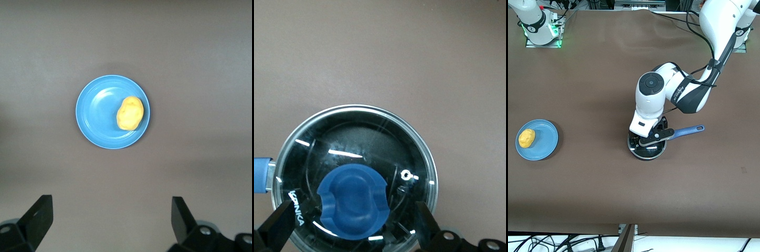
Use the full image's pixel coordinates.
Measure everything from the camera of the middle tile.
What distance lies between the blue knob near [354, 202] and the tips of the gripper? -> 0.2 centimetres.
